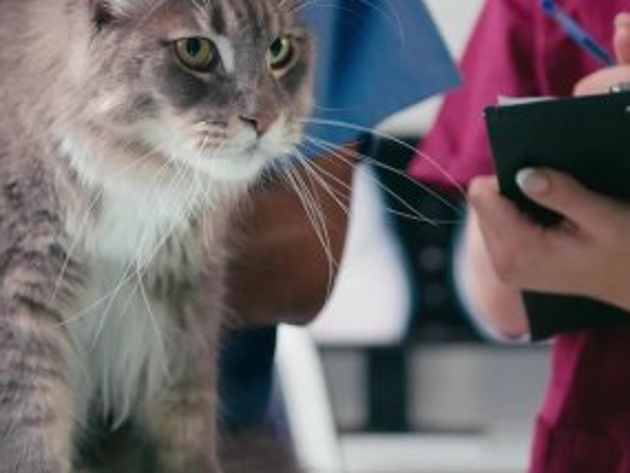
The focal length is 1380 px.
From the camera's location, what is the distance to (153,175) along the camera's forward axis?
0.97 metres

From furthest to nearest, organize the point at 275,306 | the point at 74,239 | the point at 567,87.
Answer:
the point at 567,87
the point at 275,306
the point at 74,239

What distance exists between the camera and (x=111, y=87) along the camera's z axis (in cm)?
94

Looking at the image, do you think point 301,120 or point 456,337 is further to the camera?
point 456,337

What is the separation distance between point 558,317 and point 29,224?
0.58 meters

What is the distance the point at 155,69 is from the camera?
0.94 metres

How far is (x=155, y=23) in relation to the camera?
0.93m

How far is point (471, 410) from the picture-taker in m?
3.59

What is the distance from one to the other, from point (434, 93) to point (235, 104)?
0.40 meters

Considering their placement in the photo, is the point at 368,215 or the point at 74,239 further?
the point at 368,215

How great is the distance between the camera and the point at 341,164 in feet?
3.87

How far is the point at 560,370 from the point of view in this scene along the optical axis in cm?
147

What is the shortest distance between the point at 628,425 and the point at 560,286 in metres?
0.29

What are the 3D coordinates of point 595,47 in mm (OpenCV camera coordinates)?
(257, -174, 1295)

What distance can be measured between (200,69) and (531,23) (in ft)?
1.97

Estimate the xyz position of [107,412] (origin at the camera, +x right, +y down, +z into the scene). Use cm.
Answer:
(-16, 13, 103)

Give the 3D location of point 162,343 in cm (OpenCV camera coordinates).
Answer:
(-11, 8, 100)

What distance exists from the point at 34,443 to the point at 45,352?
60 millimetres

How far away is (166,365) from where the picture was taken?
1.00 m

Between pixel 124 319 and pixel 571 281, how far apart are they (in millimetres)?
400

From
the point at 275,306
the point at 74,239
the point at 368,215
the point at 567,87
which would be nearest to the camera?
the point at 74,239

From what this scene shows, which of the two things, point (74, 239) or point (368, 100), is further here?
point (368, 100)

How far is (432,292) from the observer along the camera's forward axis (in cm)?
344
